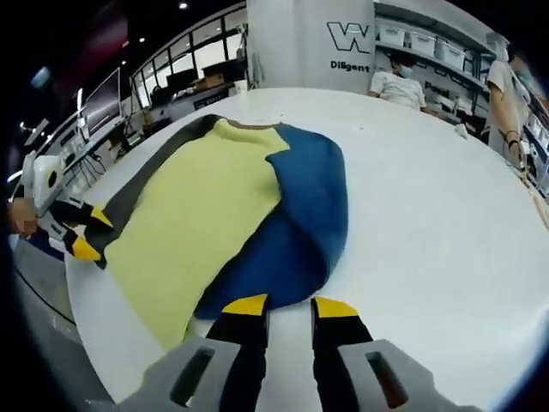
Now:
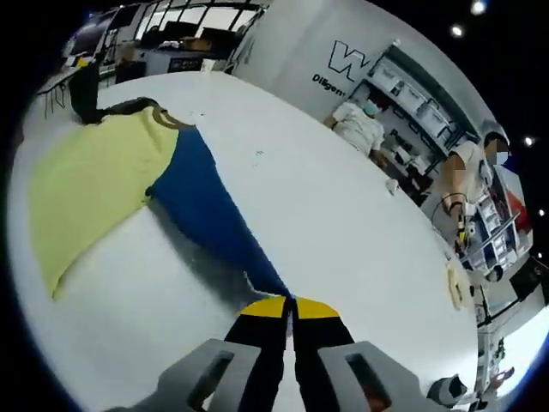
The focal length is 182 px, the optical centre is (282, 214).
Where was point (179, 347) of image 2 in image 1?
[372, 330]
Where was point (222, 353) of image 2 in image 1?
on the gripper
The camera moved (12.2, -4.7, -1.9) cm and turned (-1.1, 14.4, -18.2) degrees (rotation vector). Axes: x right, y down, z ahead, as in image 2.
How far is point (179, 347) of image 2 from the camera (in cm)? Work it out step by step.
Match in image 1: (372, 330)
Lens distortion: too large to triangulate
Depth ≈ 13.2 cm
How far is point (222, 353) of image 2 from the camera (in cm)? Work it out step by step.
Match in image 1: it moves with the camera, so can't triangulate
Depth ≈ 5.1 cm
